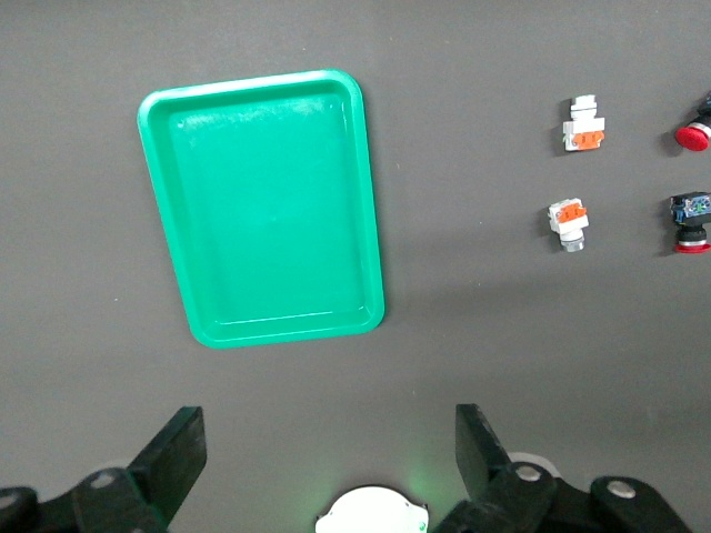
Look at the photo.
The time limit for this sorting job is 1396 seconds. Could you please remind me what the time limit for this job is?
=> The time limit is 1396 seconds.
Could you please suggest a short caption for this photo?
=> Tray and small parts on grey surface
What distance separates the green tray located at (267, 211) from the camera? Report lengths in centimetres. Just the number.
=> 56.0
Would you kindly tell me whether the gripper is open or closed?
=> Open
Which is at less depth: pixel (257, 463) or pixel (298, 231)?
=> pixel (298, 231)
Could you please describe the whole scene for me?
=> An empty green tray with rounded corners lies on a plain grey surface. To its right are two small white and orange parts, and two black parts with red ends sit near the right edge. Black gripper fingers and a rounded white object show along the bottom.
